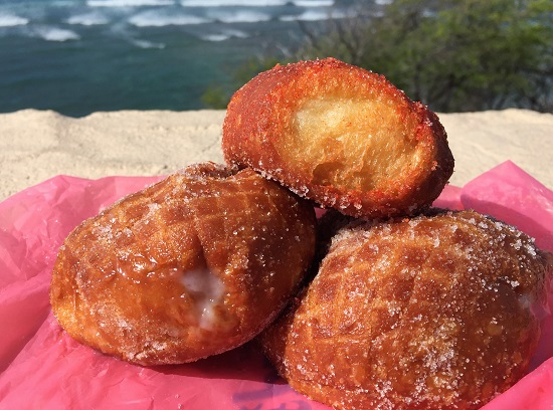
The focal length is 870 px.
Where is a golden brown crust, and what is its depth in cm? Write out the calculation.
Pixel: (183, 266)
Endpoints: (54, 313), (314, 218)
Apparent size = sqrt((314 - 54)^2 + (313 - 218)^2) = 277 px
Actual size: about 9.0 cm
Distance = focal length * actual size / apparent size = 870 * 9.0 / 277 = 28.3 cm
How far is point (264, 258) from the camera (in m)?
0.284
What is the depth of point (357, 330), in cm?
27.8
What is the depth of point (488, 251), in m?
0.283
